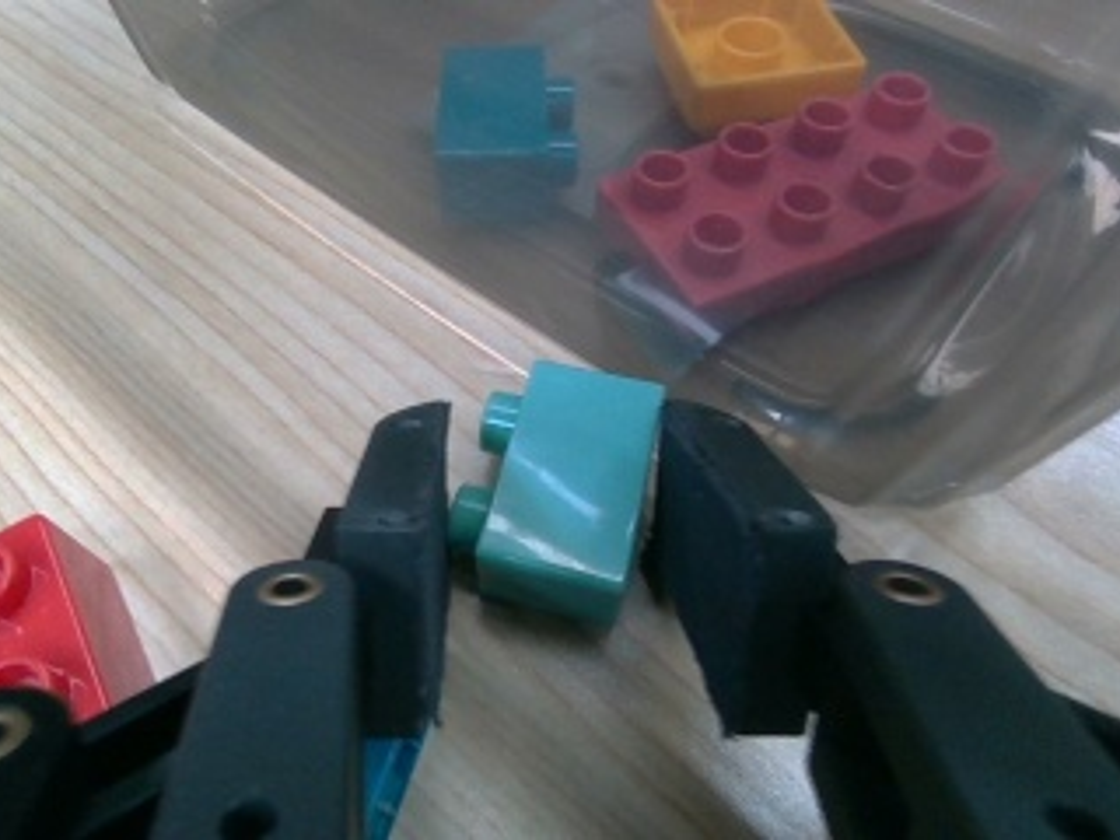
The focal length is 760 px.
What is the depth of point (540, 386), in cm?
9.7
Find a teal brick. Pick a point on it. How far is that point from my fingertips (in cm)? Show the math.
Where the fingertips would meet: pixel (551, 464), depth ~ 11.2 cm
Teal brick: pixel (558, 495), depth ~ 9.3 cm
Ahead = object depth - fingertip depth = 9.3 - 11.2 = -1.9 cm
Right of the fingertips ~ -0.1 cm
Down from the fingertips ~ 0.3 cm
Straight-line distance = sqrt(ahead**2 + right**2 + down**2) = sqrt((-1.9)**2 + (-0.1)**2 + 0.3**2) = 1.9 cm
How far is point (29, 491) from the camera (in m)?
0.120
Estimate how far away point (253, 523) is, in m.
0.115
